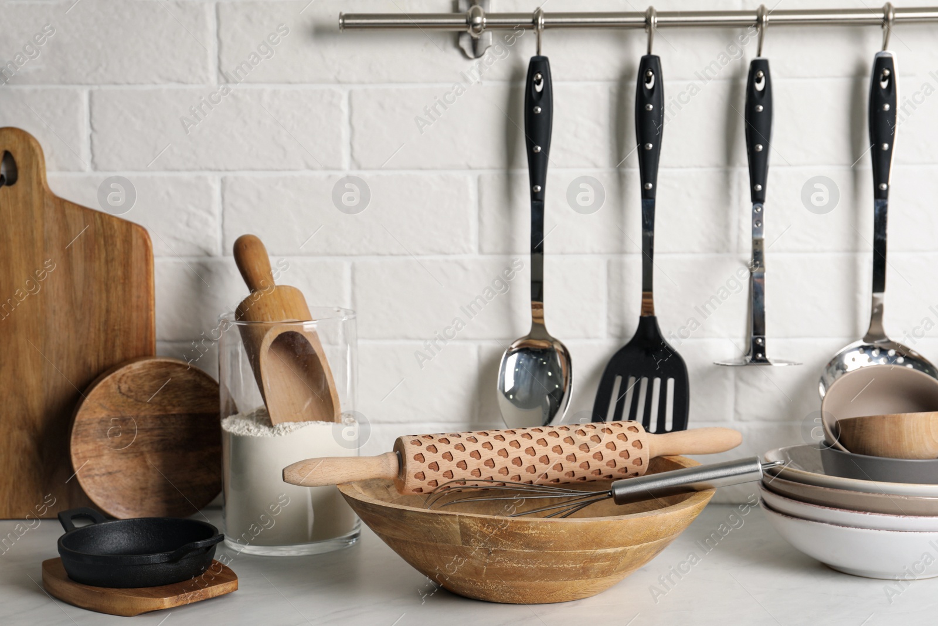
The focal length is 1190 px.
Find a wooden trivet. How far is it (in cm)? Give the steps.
Location: (136, 596)
Endpoints: (46, 591), (235, 588)
Size in pixels = sqrt((235 - 46)**2 + (591 - 588)**2) = 189 px
Actual size ~ 14.5 cm
Depth = focal length * actual size / size in pixels = 1190 * 14.5 / 189 = 91.3 cm
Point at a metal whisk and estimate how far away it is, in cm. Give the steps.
Location: (615, 490)
Endpoints: (427, 504), (781, 462)
Size in pixels = sqrt((781 - 427)**2 + (504 - 462)**2) = 356 px
Actual size ~ 27.5 cm
Depth = focal length * actual size / size in pixels = 1190 * 27.5 / 356 = 91.9 cm
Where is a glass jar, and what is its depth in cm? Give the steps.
Location: (286, 441)
Endpoints: (281, 554), (290, 323)
Size in pixels = sqrt((290 - 281)**2 + (554 - 323)**2) = 231 px
Actual size ~ 20.2 cm
Depth = focal length * actual size / size in pixels = 1190 * 20.2 / 231 = 104.1 cm
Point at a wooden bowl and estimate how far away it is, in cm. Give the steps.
Location: (524, 541)
Endpoints: (381, 538), (702, 510)
Size in pixels = sqrt((702 - 381)**2 + (538 - 510)**2) = 322 px
Actual size ~ 23.6 cm
Depth = focal length * actual size / size in pixels = 1190 * 23.6 / 322 = 87.2 cm
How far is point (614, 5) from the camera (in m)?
1.141
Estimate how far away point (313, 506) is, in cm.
102.9
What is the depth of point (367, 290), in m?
1.169
